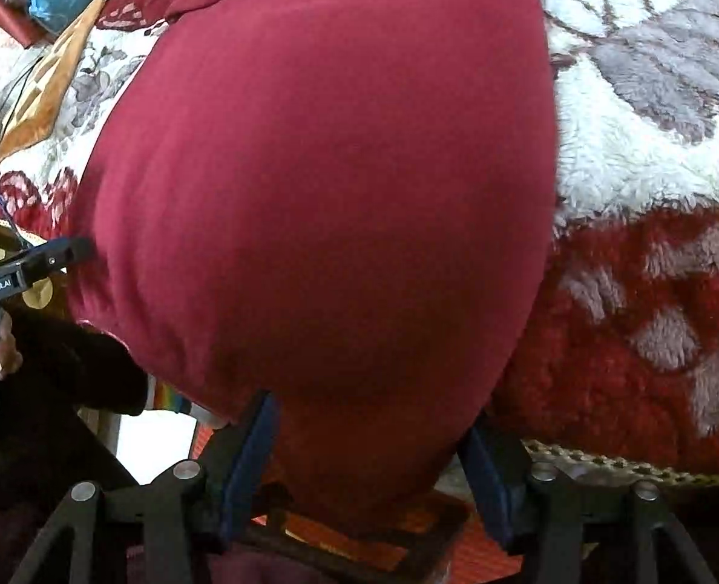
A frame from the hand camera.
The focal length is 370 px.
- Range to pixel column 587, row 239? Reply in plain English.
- Estimated at 0.102 metres.
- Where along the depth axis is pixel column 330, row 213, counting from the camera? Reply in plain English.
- 0.133 metres or so.
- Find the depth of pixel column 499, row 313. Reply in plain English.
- Close to 0.109 metres.
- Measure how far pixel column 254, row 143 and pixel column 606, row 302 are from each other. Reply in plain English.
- They're about 0.155 metres apart.
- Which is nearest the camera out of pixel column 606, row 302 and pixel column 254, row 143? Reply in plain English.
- Pixel column 606, row 302 is nearer the lens.
